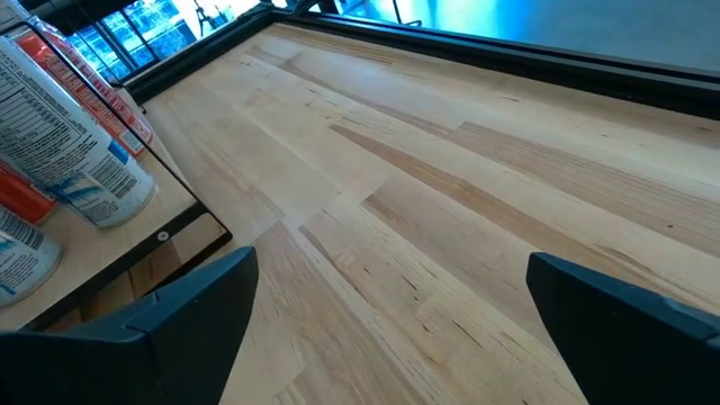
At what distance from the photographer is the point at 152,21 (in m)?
3.133

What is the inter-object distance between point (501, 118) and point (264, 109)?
28.1 centimetres

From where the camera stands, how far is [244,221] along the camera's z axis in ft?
1.030

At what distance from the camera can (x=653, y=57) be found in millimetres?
1557

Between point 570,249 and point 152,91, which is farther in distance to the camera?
point 152,91

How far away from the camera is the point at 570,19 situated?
1.975 metres

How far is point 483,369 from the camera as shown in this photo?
0.176 meters

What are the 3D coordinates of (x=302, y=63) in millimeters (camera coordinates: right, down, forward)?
(-87, -193, 503)

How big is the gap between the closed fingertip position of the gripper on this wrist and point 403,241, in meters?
0.136

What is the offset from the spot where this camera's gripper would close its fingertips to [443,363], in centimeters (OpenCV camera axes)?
(2.9, 6.2, 7.5)

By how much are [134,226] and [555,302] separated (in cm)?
29.2

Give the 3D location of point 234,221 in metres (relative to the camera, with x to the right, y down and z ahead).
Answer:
(-0.114, 0.015, 0.319)

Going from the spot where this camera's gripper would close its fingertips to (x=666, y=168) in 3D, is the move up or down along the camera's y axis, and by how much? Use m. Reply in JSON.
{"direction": "up", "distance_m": 0.040}

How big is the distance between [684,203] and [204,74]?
643 mm

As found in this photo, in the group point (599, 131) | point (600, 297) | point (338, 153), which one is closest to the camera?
point (600, 297)

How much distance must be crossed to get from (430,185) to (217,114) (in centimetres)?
34.1

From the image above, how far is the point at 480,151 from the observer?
277 millimetres

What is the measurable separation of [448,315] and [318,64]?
387mm

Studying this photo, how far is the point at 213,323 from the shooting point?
0.262 ft

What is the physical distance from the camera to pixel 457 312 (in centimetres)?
19.9

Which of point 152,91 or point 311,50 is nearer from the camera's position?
point 311,50

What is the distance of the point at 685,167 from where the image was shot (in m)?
0.213

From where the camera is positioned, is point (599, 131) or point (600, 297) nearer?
point (600, 297)

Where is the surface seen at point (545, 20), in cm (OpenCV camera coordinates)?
(101.3, -103.5, 205.4)

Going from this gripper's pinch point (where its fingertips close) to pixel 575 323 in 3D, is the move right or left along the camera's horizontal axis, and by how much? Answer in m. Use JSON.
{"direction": "right", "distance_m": 0.040}

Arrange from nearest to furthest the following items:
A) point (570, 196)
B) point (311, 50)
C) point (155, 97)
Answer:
point (570, 196)
point (311, 50)
point (155, 97)
